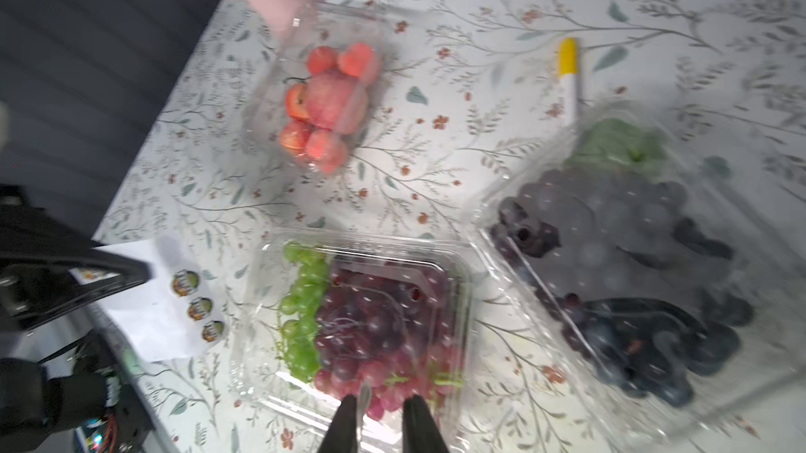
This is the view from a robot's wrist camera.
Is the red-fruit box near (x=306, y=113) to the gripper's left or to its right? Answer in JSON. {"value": "left"}
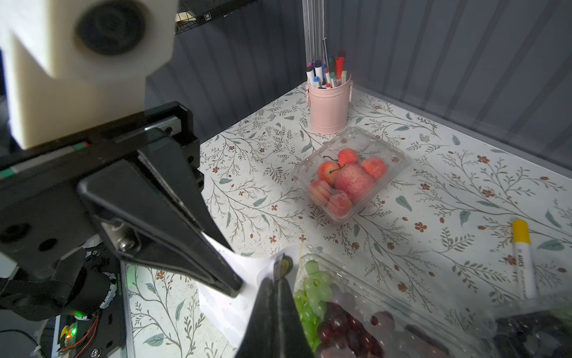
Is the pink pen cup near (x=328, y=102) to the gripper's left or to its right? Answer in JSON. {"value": "right"}
